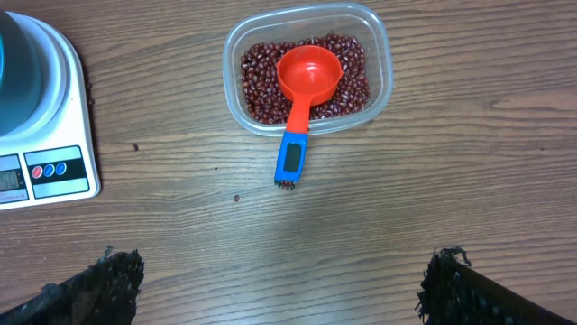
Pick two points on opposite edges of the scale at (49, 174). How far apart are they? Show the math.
Actual size ≈ 20.3 cm
Opposite edges: (50, 26), (50, 202)
Size in pixels = 202 - 26 = 176 px
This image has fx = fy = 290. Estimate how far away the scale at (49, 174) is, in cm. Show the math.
Depth = focal length * actual size / size in pixels = 290 * 20.3 / 176 = 33.4 cm
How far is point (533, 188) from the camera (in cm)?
34.4
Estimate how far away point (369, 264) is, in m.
0.348
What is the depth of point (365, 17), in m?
0.279
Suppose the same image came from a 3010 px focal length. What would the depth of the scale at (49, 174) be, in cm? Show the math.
Depth = focal length * actual size / size in pixels = 3010 * 20.3 / 176 = 347.2 cm
